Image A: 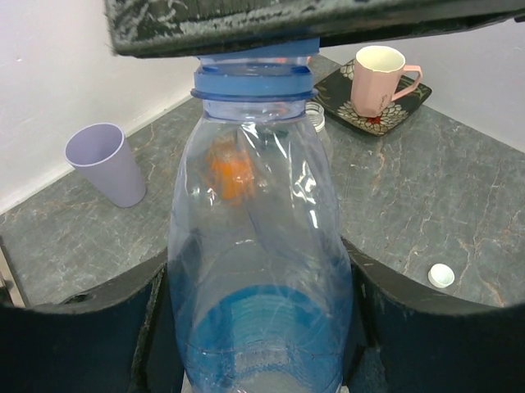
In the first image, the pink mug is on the right.
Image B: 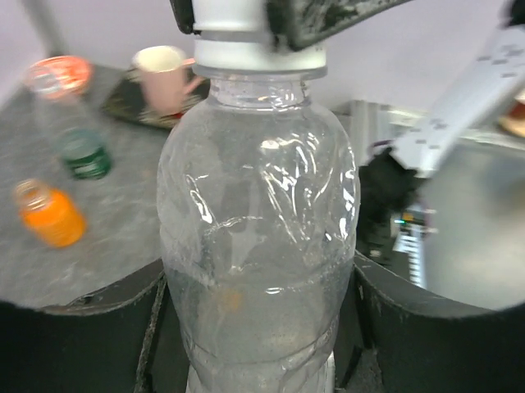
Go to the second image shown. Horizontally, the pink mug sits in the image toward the left.
